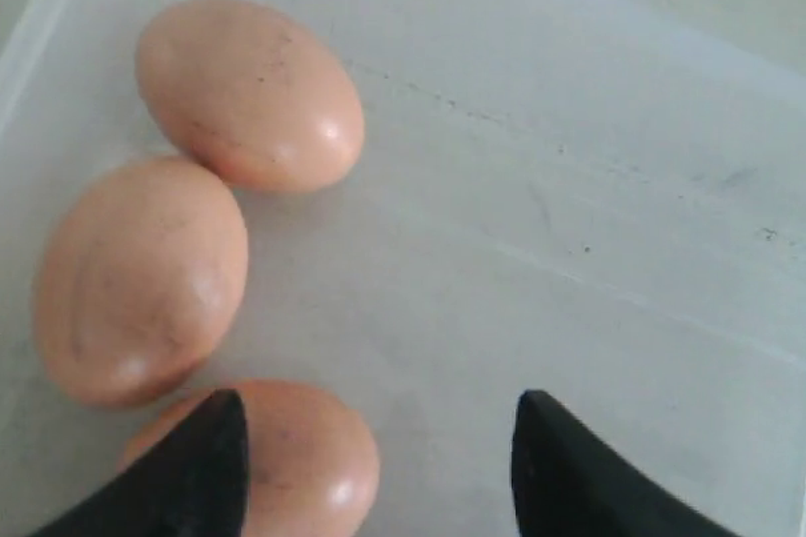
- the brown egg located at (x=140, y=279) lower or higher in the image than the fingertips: higher
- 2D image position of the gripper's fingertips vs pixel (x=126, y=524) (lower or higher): higher
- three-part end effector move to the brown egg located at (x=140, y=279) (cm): left: 5; up: 2; forward: 2
